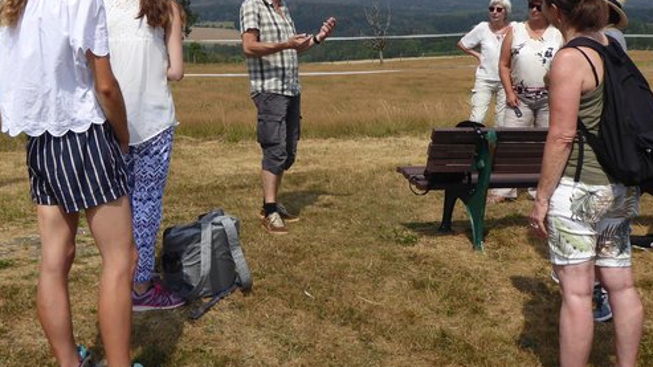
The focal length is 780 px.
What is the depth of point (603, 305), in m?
4.07
